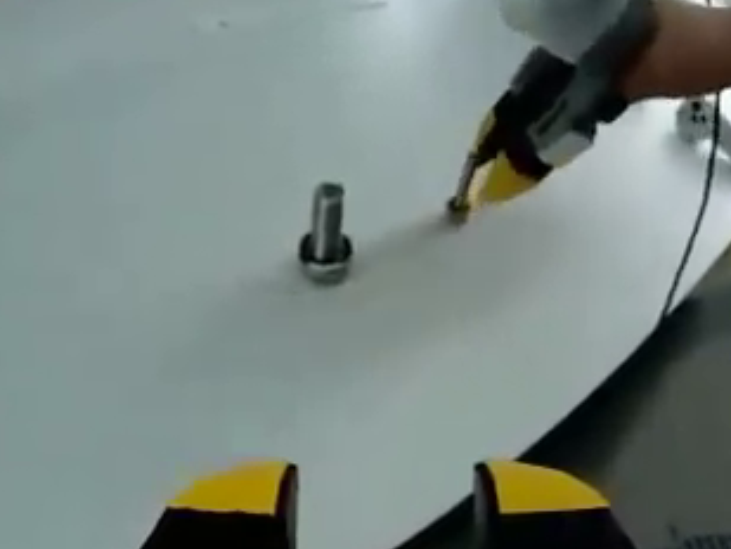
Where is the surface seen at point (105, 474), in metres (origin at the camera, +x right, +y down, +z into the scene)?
(-0.139, 0.109, 0.227)

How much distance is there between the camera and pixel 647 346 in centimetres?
33.8

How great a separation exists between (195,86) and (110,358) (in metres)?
0.32

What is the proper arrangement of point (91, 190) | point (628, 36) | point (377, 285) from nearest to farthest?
1. point (628, 36)
2. point (377, 285)
3. point (91, 190)

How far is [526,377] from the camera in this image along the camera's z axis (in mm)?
298

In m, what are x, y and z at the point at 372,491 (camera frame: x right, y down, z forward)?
(0.003, 0.113, 0.244)

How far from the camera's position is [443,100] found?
50.2 cm

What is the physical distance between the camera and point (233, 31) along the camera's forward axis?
22.22 inches

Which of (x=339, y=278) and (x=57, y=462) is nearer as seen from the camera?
(x=57, y=462)

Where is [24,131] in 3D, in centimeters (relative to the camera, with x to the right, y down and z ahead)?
(-34.0, -13.5, 39.8)

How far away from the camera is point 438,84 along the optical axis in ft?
1.72

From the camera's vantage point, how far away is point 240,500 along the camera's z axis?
93 mm

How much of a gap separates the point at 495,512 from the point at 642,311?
0.32 m

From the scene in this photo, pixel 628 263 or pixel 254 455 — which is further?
pixel 628 263

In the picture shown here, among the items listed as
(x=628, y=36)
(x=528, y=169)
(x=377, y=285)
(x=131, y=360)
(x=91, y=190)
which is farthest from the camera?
(x=91, y=190)

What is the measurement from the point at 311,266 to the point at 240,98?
23.9 cm

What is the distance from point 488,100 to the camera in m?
0.52

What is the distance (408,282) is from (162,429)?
7.20 inches

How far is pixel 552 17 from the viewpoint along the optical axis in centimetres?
21.9

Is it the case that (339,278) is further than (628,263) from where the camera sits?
No

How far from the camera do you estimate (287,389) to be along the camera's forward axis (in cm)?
27.7

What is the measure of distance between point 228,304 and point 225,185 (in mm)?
114

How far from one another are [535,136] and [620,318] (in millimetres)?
152
